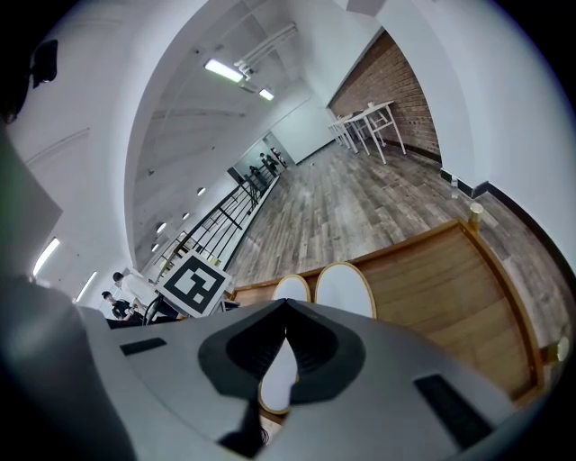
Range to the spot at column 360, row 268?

0.243 meters

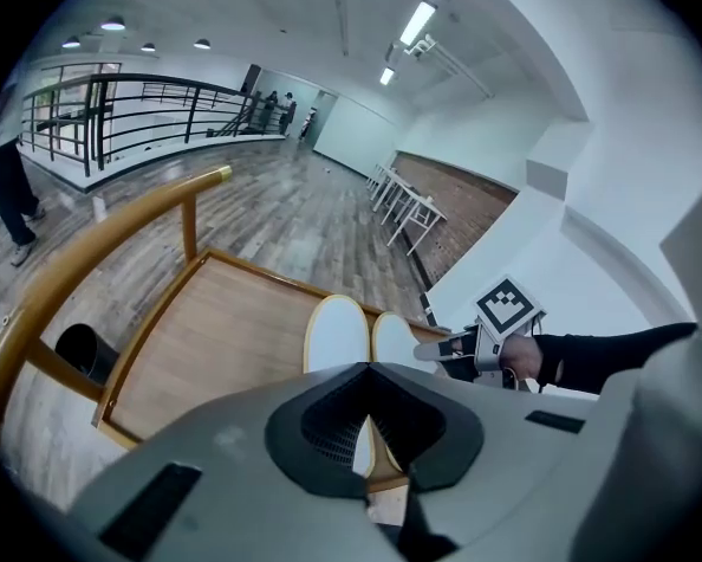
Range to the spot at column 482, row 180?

1.631 meters

